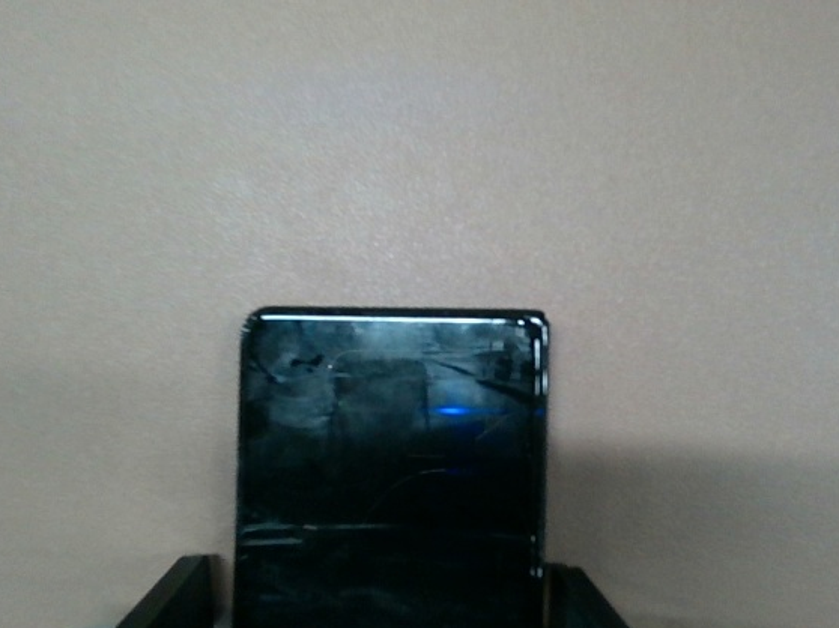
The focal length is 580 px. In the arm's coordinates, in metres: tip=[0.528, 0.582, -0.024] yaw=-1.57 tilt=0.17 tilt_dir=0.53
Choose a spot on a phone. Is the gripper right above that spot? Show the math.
Phone: pixel (391, 496)
Spot straight below the gripper: (388, 574)
Error right in the image: about 0.005 m
Error up in the image: about 0.028 m
Image right, in the arm's axes = (cos(yaw), sin(yaw)) = (cos(-1.57), sin(-1.57)) = (0.001, -1.000)
Image up, in the arm's axes = (-sin(yaw), cos(yaw)) = (1.000, 0.001)
Move = error right * image right + error up * image up = 0.005 * (0.001, -1.000) + 0.028 * (1.000, 0.001) = (0.028, -0.005) m
Target = tip + move = (0.528, 0.582) + (0.028, -0.005) = (0.556, 0.577) m
Distance to move = sqrt(0.028^2 + (-0.005)^2) = 0.028 m
Lined up (within 0.02 m)? 0.028 >= 0.02, so no
